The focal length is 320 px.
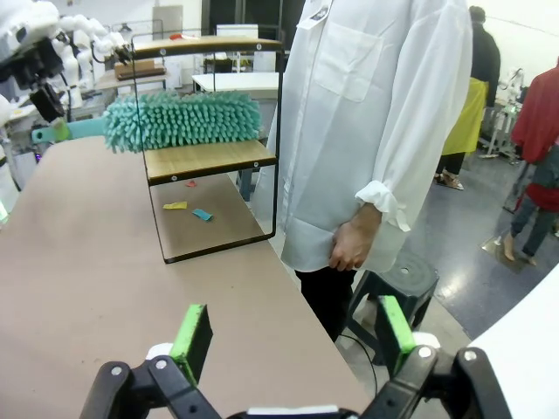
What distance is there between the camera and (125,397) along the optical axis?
0.081 meters

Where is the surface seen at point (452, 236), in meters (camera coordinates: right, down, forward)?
(1.247, 0.130, 2.035)

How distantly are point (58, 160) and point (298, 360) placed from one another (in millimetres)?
970

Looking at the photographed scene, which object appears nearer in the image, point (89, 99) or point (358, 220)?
point (358, 220)

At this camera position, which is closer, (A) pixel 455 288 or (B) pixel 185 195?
(B) pixel 185 195

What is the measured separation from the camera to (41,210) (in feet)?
2.010

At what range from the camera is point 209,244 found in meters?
0.561

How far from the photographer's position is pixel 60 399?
0.280 metres

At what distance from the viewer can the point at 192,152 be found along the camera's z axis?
1.655ft

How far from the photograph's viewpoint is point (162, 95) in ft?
1.704

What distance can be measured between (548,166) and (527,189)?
238mm

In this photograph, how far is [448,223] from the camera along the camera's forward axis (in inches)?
85.58

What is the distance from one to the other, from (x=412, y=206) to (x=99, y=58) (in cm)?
257.2

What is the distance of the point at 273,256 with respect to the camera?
55.1 cm

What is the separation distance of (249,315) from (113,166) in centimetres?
65.1

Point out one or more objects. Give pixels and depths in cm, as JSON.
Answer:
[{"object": "white coat", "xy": [376, 131], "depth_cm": 55.8}]

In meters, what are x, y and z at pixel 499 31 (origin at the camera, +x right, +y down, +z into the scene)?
(3.702, -3.144, 3.691)

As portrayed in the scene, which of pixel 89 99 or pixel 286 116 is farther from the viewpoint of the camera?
pixel 89 99
